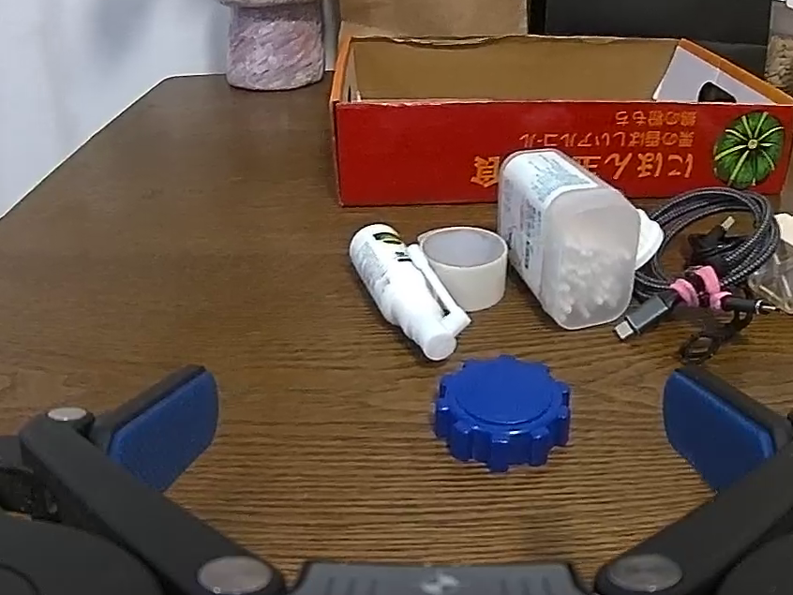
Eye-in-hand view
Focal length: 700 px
Measure the red cardboard box at column 427, row 117 to the blue lid at column 501, row 413, straight line. Roughly 22 centimetres
Which is closer: the blue lid at column 501, row 413, the red cardboard box at column 427, row 117? The blue lid
What's the camera depth reading for the small white bottle at column 568, row 227? Roughly 31 centimetres
Width across the blue lid at column 501, row 413, please. Roughly 5 centimetres
